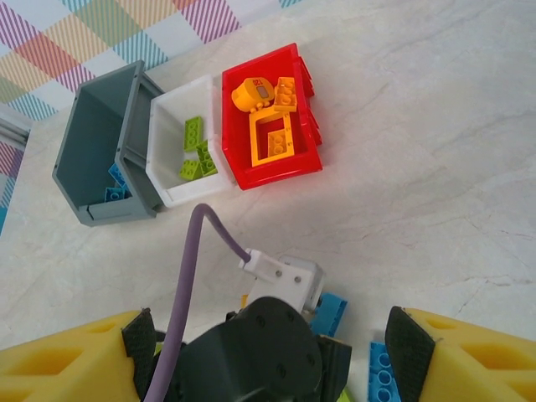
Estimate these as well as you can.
Should the hand be moved left or right to match up with the small blue brick at column 382, row 389?
Answer:
With respect to the fingers, the small blue brick at column 382, row 389 is located on the right.
How far past the fingertips, in the pointing direction, is the small blue brick at column 382, row 389? (Unit: mm)
Answer:
The gripper's remaining advance to be level with the small blue brick at column 382, row 389 is 138 mm.
